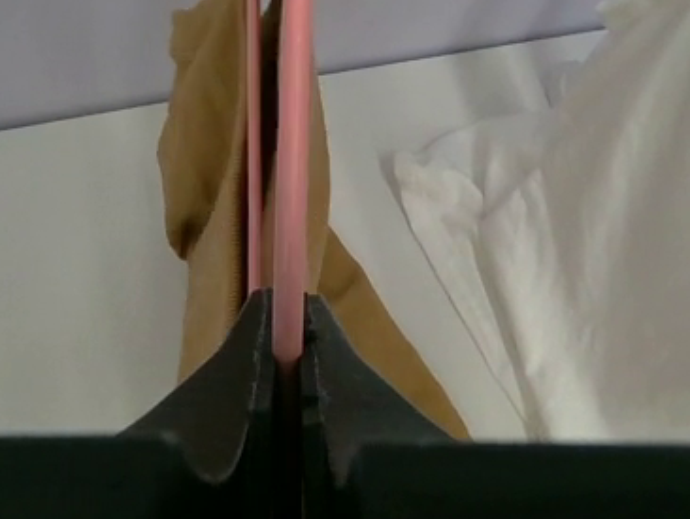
Operator: Point (504, 340) further away than point (658, 361)? (Y/N)
Robot: Y
Operator: Depth to point (0, 421), please. Measure in cm.
Robot: Around 45.8 cm
Operator: Find the depth of point (607, 83). Measure in cm.
Robot: Around 41.3 cm
Operator: What is the distance between the camera and point (168, 361), in cm?
Robot: Around 48.4 cm
Operator: Calculate the distance from point (483, 176) to point (168, 361). Measure in cm.
Robot: Around 25.8 cm
Operator: Please tell me the depth of point (151, 76) as seen from the camera. Measure in cm.
Robot: Around 51.2 cm
